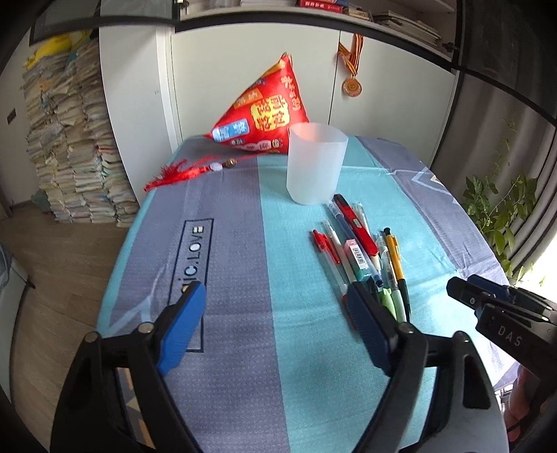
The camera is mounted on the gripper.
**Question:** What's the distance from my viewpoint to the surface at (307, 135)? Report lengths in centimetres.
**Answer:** Around 27.0 cm

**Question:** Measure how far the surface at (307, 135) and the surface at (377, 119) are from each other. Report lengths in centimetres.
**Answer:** Around 56.0 cm

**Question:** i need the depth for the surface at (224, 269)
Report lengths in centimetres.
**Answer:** Around 21.0 cm

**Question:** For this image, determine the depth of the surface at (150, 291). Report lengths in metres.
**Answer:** Around 0.181 m

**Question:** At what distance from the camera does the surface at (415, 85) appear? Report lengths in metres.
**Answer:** Around 0.529 m

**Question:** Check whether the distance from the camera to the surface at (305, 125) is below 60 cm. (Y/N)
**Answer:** Y

